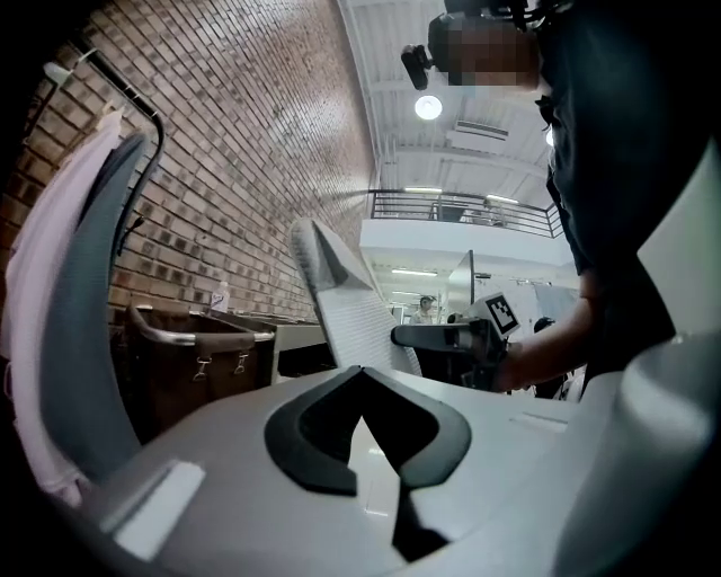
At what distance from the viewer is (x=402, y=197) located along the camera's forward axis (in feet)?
11.69

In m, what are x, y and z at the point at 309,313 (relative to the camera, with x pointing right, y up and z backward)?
(-0.489, -0.264, -1.591)

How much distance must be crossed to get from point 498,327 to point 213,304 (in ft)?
2.93

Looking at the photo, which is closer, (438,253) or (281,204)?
(281,204)

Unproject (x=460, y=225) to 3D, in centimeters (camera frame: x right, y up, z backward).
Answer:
(194.6, 118.0, -292.6)

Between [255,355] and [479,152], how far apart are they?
6143mm

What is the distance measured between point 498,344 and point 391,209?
12.704 feet

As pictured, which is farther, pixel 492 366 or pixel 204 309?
pixel 204 309

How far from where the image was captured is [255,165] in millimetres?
746

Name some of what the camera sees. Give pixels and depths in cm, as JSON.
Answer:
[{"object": "slipper", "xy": [352, 314], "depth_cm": 18.4}]

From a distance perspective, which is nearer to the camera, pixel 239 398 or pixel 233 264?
pixel 239 398

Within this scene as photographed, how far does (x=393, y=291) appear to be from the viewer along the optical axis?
5.68m

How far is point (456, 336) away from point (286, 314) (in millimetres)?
1255

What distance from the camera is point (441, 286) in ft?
15.76

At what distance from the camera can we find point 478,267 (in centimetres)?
324.8

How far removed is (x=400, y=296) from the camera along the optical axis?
219.69 inches

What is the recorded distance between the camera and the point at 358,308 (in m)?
0.20

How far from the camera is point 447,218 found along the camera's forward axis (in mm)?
3221
